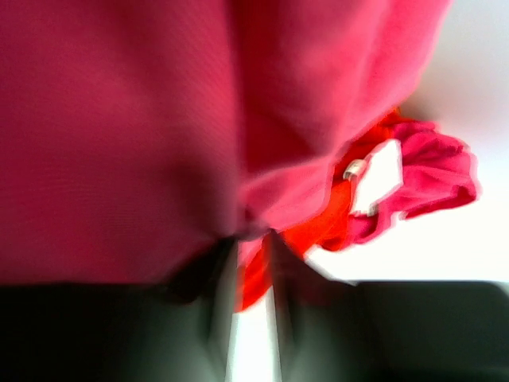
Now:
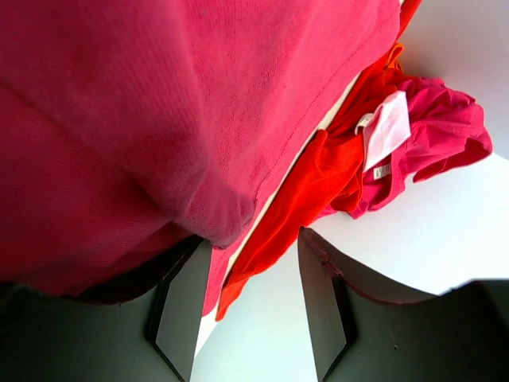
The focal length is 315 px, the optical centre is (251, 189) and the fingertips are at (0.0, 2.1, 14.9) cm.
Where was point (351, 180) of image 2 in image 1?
[337, 223]
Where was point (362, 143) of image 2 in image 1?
[349, 189]
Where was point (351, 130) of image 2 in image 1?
[340, 175]
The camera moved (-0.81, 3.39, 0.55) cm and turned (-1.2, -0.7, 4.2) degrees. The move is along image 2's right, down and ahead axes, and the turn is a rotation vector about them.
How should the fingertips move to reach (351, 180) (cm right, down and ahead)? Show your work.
In image 1: (337, 223)
Lens distortion: small
Corrected for the turn = (337, 223) rotated by (1.2, 0.7, -4.2) degrees = (343, 210)
Shift in y = 210 - 180 = 30 px
Pixels from centre = 210 - 189 = 21 px
Depth = (focal length * move down - pixels from centre * move ahead) / shift = (315 * 3.39 - 21 * 0.55) / 30 = (1067.85 - 11.55) / 30 = 1056.3 / 30 = 35.2 cm
Right of the camera = (x - centre x) * depth / focal length = (351 - 251) * 35.2 / 315 = 11.2 cm
Down from the camera = (y - centre y) * depth / focal length = (180 - 189) * 35.2 / 315 = -1.0 cm
Offset = (right, down, depth) - fingertips = (11.2, -1.0, 35.2) - (0.0, 2.1, 14.9) = (11.2, -3.1, 20.3) cm
Between the fingers? no
